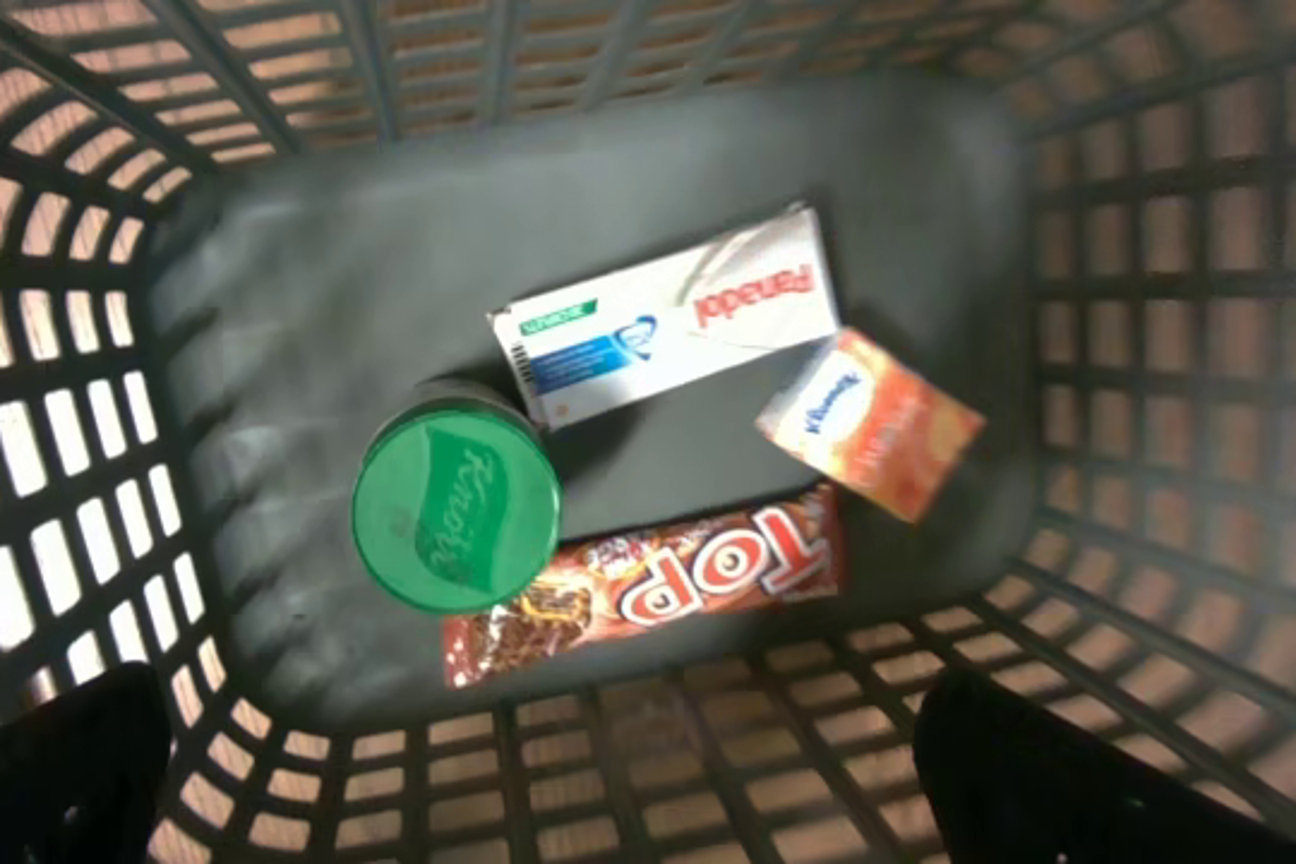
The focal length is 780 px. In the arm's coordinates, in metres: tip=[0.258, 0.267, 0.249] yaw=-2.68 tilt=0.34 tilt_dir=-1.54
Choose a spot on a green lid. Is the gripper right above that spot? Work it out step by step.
Green lid: at (459, 493)
Where the gripper would land: (470, 494)
Gap right in the image ≈ -0.003 m
Gap up in the image ≈ 0.000 m
Image right, in the arm's axes = (cos(yaw), sin(yaw)) = (cos(-2.68), sin(-2.68)) = (-0.895, -0.445)
Image up, in the arm's axes = (-sin(yaw), cos(yaw)) = (0.445, -0.895)
Move = gap right · image right + gap up · image up = -0.003 · (-0.895, -0.445) + 0.000 · (0.445, -0.895) = (0.003, 0.001) m
New position = tip + move = (0.258, 0.267) + (0.003, 0.001) = (0.261, 0.268) m
Distance to move = √(0.003² + 0.001²) = 0.003 m
Lined up (within 0.02 m)? 0.003 < 0.02, so yes
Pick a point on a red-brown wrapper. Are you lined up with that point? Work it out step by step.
Red-brown wrapper: at (747, 560)
Where the gripper would land: (470, 494)
Gap right in the image ≈ 0.120 m
Gap up in the image ≈ -0.052 m
Image right, in the arm's axes = (cos(yaw), sin(yaw)) = (cos(-2.68), sin(-2.68)) = (-0.895, -0.445)
Image up, in the arm's axes = (-sin(yaw), cos(yaw)) = (0.445, -0.895)
Move = gap right · image right + gap up · image up = 0.120 · (-0.895, -0.445) + (-0.052) · (0.445, -0.895) = (-0.131, -0.007) m
New position = tip + move = (0.258, 0.267) + (-0.131, -0.007) = (0.127, 0.260) m
Distance to move = √((-0.131)² + (-0.007)²) = 0.131 m
Lined up (within 0.02 m)? 0.131 ≥ 0.02, so no
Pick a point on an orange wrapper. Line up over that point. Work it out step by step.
Orange wrapper: at (862, 421)
Where the gripper would land: (470, 494)
Gap right in the image ≈ 0.159 m
Gap up in the image ≈ 0.008 m
Image right, in the arm's axes = (cos(yaw), sin(yaw)) = (cos(-2.68), sin(-2.68)) = (-0.895, -0.445)
Image up, in the arm's axes = (-sin(yaw), cos(yaw)) = (0.445, -0.895)
Move = gap right · image right + gap up · image up = 0.159 · (-0.895, -0.445) + 0.008 · (0.445, -0.895) = (-0.139, -0.078) m
New position = tip + move = (0.258, 0.267) + (-0.139, -0.078) = (0.119, 0.189) m
Distance to move = √((-0.139)² + (-0.078)²) = 0.159 m
Lined up to begin with (within 0.02 m)? 0.159 ≥ 0.02, so no
